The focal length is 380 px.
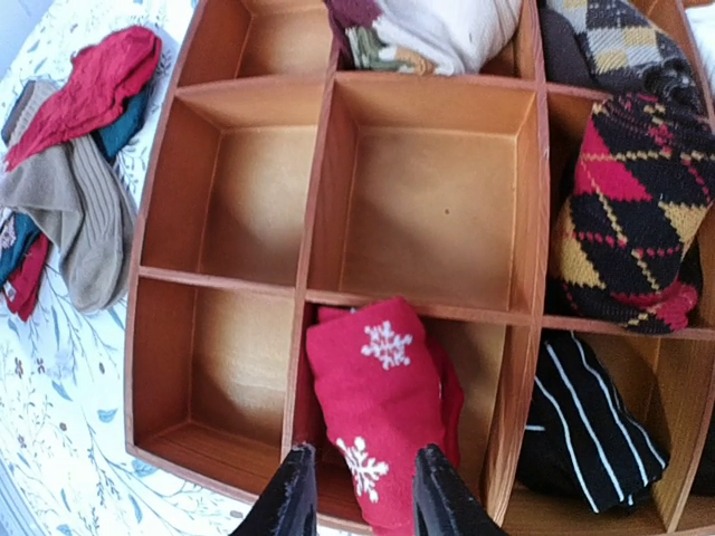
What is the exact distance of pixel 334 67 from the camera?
0.460 ft

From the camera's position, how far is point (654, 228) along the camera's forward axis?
0.314 feet

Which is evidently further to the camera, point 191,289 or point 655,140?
point 191,289

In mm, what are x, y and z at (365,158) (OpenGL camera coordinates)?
(3, 52, -180)

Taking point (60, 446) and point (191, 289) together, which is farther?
point (60, 446)

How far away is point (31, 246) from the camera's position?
22.4cm

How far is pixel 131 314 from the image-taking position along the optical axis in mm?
151

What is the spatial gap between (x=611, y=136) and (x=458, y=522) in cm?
12.2

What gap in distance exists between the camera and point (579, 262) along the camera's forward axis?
11.7 cm

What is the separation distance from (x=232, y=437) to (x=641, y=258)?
20.0 centimetres

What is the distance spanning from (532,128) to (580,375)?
0.317 feet

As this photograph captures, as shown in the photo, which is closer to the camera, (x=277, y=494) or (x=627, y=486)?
(x=277, y=494)

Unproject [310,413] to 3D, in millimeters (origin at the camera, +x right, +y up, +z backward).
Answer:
(-20, -58, -142)

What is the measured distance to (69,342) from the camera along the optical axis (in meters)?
0.224

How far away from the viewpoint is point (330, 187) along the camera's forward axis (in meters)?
0.151

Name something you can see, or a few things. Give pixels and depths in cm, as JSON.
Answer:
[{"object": "socks", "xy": [374, 403], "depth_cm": 11.6}, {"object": "tabletop", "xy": [50, 448], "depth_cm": 22.6}, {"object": "wooden tray", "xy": [325, 190], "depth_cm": 14.6}]

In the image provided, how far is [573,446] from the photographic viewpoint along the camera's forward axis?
0.121m

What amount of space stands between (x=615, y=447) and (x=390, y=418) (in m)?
0.090
